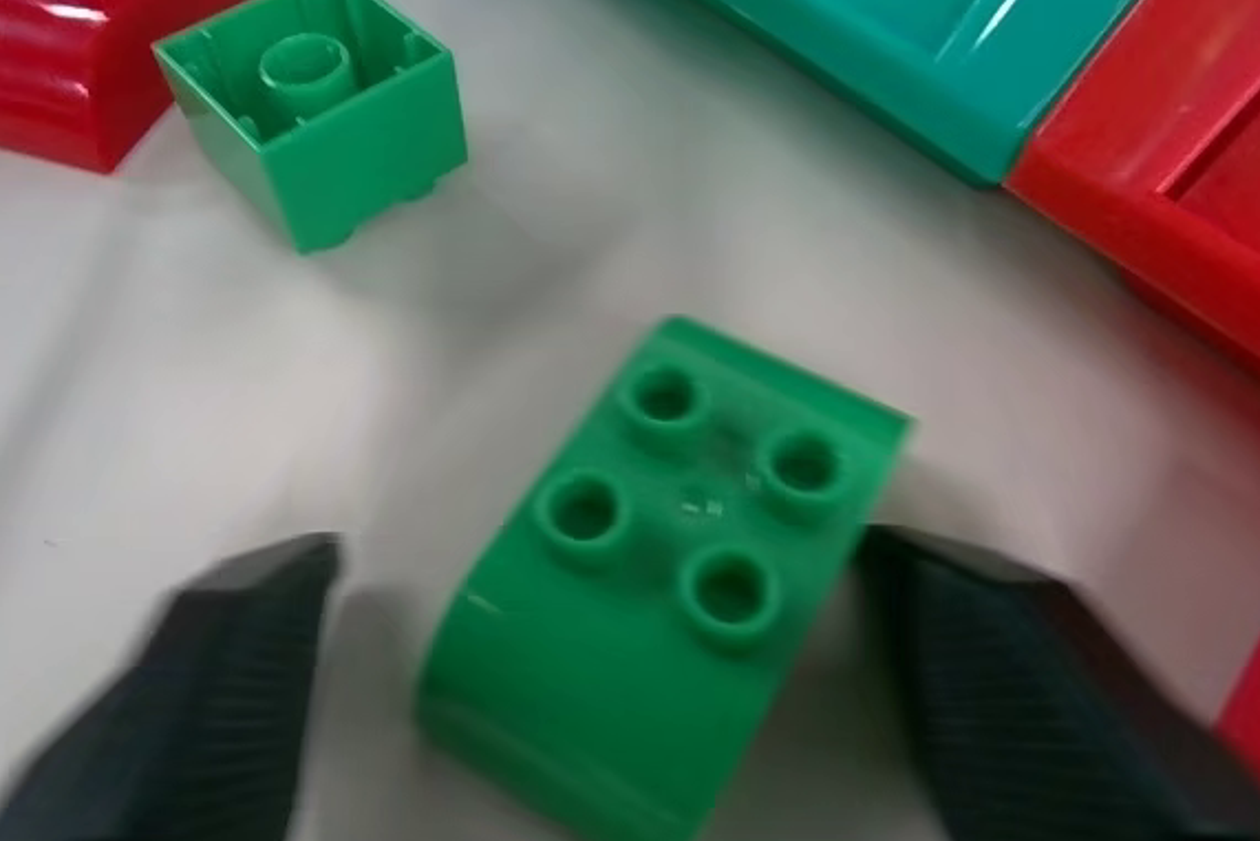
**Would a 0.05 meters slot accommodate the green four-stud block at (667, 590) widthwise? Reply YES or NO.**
YES.

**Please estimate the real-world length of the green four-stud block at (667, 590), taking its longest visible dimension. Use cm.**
I'd say 5.3 centimeters.

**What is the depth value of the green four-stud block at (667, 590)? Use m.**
Close to 0.081 meters.

